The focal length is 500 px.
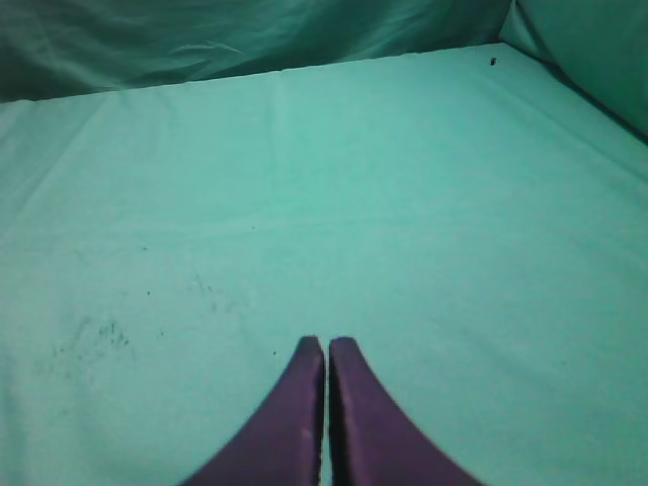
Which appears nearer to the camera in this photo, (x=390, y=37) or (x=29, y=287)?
(x=29, y=287)

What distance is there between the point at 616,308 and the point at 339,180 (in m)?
0.222

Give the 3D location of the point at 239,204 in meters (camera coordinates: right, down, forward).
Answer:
(-0.071, -0.017, 0.408)

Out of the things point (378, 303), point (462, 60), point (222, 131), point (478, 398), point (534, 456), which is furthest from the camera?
point (462, 60)

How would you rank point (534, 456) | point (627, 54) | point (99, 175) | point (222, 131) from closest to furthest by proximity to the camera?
point (534, 456) < point (627, 54) < point (99, 175) < point (222, 131)

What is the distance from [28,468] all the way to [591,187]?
394 millimetres

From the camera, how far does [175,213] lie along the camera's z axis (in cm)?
40.9

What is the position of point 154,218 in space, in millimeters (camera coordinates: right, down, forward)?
(-140, -5, 405)

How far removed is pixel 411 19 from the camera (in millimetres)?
642

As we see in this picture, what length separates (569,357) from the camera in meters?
0.259

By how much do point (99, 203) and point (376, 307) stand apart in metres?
0.273

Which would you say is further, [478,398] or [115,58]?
[115,58]

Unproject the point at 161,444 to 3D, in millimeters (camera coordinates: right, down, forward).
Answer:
(-80, 107, 243)

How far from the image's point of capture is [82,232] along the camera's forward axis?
0.401m

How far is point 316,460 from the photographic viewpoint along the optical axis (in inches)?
2.73

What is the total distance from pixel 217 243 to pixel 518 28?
0.468 m

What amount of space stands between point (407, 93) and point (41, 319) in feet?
1.345

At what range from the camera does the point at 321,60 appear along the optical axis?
67.5 cm

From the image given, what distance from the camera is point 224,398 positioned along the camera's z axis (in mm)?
261

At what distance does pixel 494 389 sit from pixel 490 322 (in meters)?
0.044

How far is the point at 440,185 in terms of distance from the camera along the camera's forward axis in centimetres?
39.8

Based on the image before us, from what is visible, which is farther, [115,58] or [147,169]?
[115,58]

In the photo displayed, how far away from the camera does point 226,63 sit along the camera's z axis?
67.9cm
